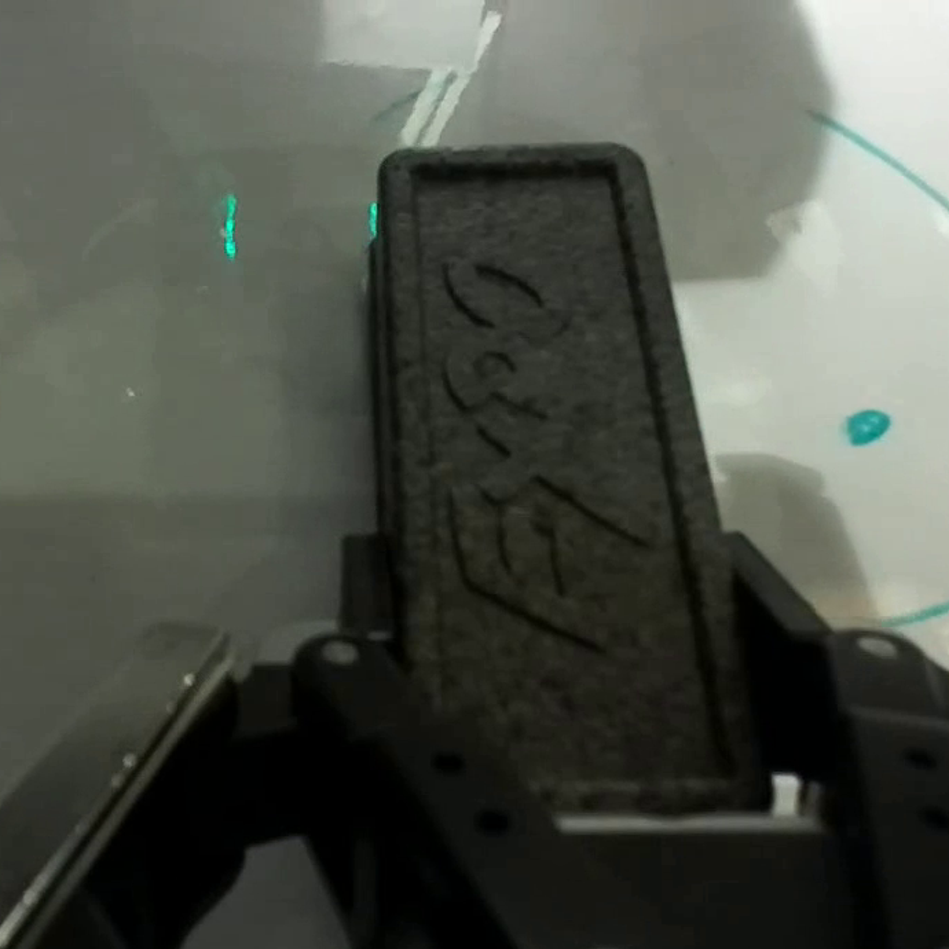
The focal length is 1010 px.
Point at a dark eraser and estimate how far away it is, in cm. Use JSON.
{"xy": [549, 504], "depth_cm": 15.0}
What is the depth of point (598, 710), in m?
0.137
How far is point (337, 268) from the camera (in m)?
0.223
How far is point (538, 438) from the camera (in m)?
0.155
